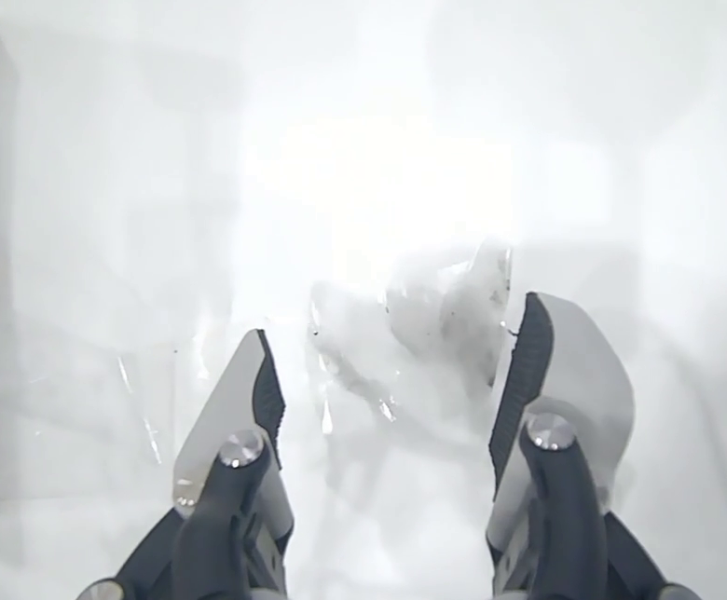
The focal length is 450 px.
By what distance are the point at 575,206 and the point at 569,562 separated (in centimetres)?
9.4

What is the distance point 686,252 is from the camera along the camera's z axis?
0.369 feet

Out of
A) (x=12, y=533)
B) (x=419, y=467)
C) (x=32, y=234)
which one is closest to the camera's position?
(x=419, y=467)

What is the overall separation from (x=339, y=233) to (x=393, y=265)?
20 mm

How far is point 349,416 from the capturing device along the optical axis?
0.500 ft

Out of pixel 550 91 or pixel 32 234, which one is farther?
pixel 32 234

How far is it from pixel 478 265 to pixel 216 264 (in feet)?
0.297

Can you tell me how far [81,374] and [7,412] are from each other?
2.16 inches

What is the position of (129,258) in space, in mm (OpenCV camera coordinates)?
(-88, -15, 174)

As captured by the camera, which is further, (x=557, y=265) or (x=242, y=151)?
(x=242, y=151)

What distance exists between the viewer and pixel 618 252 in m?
0.118

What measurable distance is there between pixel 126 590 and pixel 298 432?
93mm

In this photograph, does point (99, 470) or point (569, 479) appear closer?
point (569, 479)

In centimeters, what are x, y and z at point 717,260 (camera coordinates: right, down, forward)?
(9.5, -1.1, 11.0)

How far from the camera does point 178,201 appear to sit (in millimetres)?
164

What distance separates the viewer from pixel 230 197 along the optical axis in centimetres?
15.7

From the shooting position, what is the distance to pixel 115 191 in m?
0.172

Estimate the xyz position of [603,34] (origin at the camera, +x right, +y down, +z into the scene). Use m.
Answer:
(0.063, -0.071, 0.114)

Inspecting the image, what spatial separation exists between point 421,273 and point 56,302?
0.152m

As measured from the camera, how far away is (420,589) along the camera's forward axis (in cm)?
15.2

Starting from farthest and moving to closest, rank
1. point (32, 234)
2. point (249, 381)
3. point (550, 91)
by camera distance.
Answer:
point (32, 234) > point (550, 91) > point (249, 381)

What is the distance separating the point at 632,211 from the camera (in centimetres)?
11.6

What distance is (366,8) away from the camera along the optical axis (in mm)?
135
